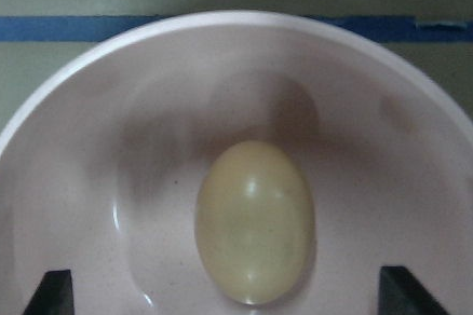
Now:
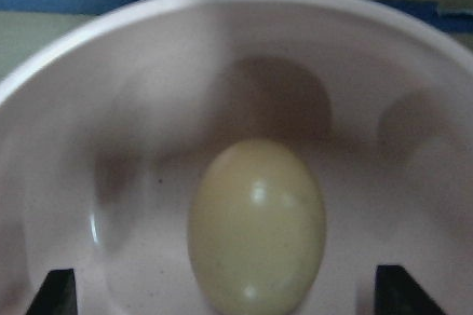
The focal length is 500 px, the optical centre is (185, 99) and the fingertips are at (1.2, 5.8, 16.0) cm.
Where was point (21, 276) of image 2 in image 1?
[56, 261]
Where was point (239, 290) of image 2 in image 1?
[239, 273]
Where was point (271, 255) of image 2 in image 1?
[263, 241]
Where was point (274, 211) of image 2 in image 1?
[265, 203]
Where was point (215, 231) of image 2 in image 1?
[216, 221]
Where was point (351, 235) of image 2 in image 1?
[343, 224]
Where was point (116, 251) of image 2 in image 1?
[138, 244]
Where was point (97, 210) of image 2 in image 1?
[120, 208]
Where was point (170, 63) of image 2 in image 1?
[176, 77]
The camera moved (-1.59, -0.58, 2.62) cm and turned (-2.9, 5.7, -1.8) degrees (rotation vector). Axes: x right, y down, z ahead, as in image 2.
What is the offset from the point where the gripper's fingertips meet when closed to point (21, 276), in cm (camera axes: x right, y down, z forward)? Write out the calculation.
In image 1: (56, 261)
Lens distortion: small
Corrected for the turn = (56, 261) rotated by (2.9, -5.7, 1.8) degrees = (-1, 233)
Parallax in y = 233 - 276 = -43 px
Pixels from centre = 233 - 99 = 134 px
Depth = (focal length * move down - pixels from centre * move ahead) / parallax = (500 * (-0.58) - 134 * 2.62) / (-43) = (-290 - 351.08) / (-43) = -641.08 / (-43) = 14.9 cm
Right of the camera = (x - centre x) * depth / focal length = (21 - 185) * 14.9 / 500 = -4.9 cm
Down from the camera = (y - centre y) * depth / focal length = (276 - 99) * 14.9 / 500 = 5.3 cm
From the fingertips = (right, down, depth) - fingertips = (-4.9, 5.3, 14.9) - (1.2, 5.8, 16.0) = (-6.1, -0.5, -1.1) cm
If I closed now, would that point be between the fingertips? no
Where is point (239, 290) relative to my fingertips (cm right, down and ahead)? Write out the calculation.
In image 1: (239, 273)
Lens distortion: small
Corrected for the turn = (239, 273) rotated by (2.9, -5.7, 1.8) degrees = (184, 245)
Parallax in x = 184 - 239 = -55 px
Pixels from centre = 184 - 185 = -1 px
Depth = (focal length * move right - pixels from centre * move ahead) / parallax = (500 * (-1.59) - (-1) * 2.62) / (-55) = (-795 - (-2.62)) / (-55) = -792.38 / (-55) = 14.4 cm
Right of the camera = (x - centre x) * depth / focal length = (239 - 185) * 14.4 / 500 = 1.6 cm
Down from the camera = (y - centre y) * depth / focal length = (290 - 99) * 14.4 / 500 = 5.5 cm
From the fingertips = (right, down, depth) - fingertips = (1.6, 5.5, 14.4) - (1.2, 5.8, 16.0) = (0.4, -0.3, -1.6) cm
If I closed now, would that point be between the fingertips? yes
